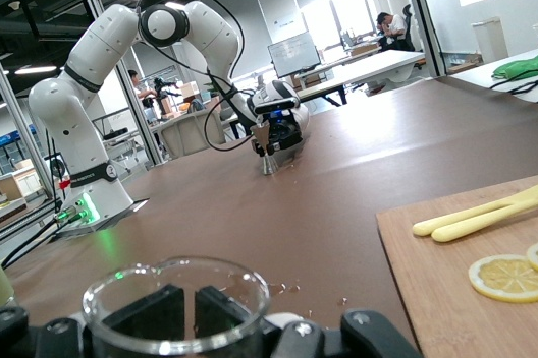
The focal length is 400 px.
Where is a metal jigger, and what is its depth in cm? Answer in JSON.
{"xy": [262, 129], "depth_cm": 95.8}
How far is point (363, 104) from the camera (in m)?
1.411
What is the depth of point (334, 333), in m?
0.111
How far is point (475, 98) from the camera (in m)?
0.934
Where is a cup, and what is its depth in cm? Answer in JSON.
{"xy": [173, 324], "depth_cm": 12.7}
